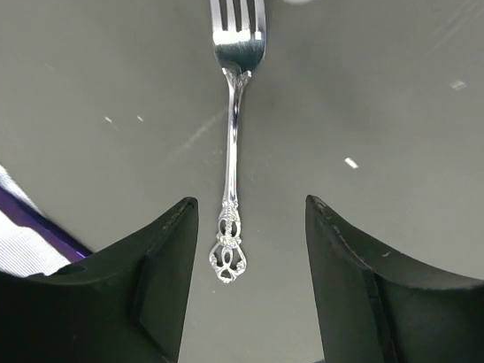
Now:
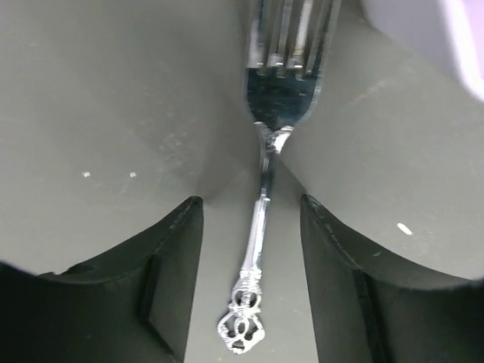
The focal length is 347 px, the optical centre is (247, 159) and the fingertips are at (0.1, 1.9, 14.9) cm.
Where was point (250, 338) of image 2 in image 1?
[235, 268]
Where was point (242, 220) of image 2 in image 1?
[220, 150]
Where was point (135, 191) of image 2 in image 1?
[142, 133]
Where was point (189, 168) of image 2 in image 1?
[180, 110]
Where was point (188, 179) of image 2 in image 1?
[179, 119]
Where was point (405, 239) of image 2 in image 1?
[353, 172]
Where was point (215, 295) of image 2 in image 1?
[205, 224]
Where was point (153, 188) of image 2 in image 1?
[155, 129]
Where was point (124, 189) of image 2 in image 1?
[134, 133]
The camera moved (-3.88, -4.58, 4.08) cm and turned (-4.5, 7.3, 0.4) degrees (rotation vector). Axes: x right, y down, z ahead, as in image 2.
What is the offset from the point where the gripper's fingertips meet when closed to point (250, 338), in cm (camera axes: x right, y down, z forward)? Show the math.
Match in image 1: (235, 268)
Lens distortion: small
With the camera's turn undone = (235, 268) rotated by (4.5, -7.3, -0.4) degrees = (192, 240)
Parallax in y = 240 - 338 = -98 px
Pixels from centre = 240 - 159 = 81 px
Depth = (focal length * move down - pixels from centre * move ahead) / parallax = (347 * (-4.58) - 81 * 4.08) / (-98) = (-1589.26 - 330.48) / (-98) = -1919.74 / (-98) = 19.6 cm
Right of the camera = (x - centre x) * depth / focal length = (250 - 247) * 19.6 / 347 = 0.2 cm
Down from the camera = (y - centre y) * depth / focal length = (338 - 159) * 19.6 / 347 = 10.1 cm
From the fingertips = (right, down, depth) - fingertips = (0.2, 10.1, 19.6) - (0.1, 1.9, 14.9) = (0.1, 8.2, 4.7) cm
Would the fingertips close on that exact spot? no
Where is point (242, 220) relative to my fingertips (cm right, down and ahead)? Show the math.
Match in image 1: (220, 150)
Lens distortion: small
With the camera's turn undone = (220, 150) rotated by (4.5, -7.3, -0.4) degrees = (174, 123)
Parallax in y = 123 - 220 = -97 px
Pixels from centre = 123 - 159 = -36 px
Depth = (focal length * move down - pixels from centre * move ahead) / parallax = (347 * (-4.58) - (-36) * 4.08) / (-97) = (-1589.26 - (-146.88)) / (-97) = -1442.38 / (-97) = 14.9 cm
Right of the camera = (x - centre x) * depth / focal length = (242 - 247) * 14.9 / 347 = -0.2 cm
Down from the camera = (y - centre y) * depth / focal length = (220 - 159) * 14.9 / 347 = 2.6 cm
From the fingertips = (right, down, depth) - fingertips = (-0.2, 2.6, 14.9) - (0.1, 1.9, 14.9) = (-0.3, 0.7, 0.0) cm
Would the fingertips close on that exact spot? yes
